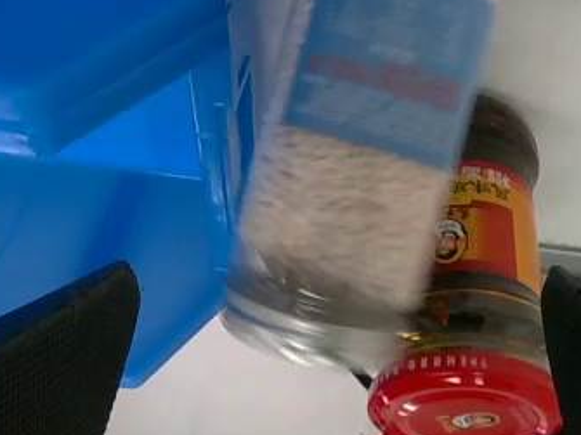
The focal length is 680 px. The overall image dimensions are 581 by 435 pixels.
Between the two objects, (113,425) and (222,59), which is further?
(113,425)

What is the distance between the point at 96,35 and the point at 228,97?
6.2 cm

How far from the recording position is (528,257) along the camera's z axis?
0.237 meters

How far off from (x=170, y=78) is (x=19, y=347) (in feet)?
0.393

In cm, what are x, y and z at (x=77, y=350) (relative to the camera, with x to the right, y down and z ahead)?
(-3.8, 2.4, 12.6)

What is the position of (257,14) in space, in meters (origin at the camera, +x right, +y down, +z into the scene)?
(-0.013, -0.081, 0.273)

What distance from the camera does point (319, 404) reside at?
0.541 m

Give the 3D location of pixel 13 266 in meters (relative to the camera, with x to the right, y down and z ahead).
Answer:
(-0.124, 0.022, 0.322)

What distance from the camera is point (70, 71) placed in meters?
0.178

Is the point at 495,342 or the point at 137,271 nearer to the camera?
the point at 495,342

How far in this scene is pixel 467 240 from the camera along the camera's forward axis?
0.238 m

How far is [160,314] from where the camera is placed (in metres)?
0.307

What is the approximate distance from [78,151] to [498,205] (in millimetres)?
211

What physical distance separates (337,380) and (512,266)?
0.970ft

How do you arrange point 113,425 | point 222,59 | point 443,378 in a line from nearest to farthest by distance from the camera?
point 443,378
point 222,59
point 113,425

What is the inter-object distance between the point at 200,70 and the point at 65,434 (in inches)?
5.32

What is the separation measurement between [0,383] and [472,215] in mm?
180

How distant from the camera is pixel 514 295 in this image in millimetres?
222

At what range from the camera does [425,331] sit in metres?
0.214

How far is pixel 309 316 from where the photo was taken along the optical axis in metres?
0.199

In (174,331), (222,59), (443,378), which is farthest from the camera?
(174,331)

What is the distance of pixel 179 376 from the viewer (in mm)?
535
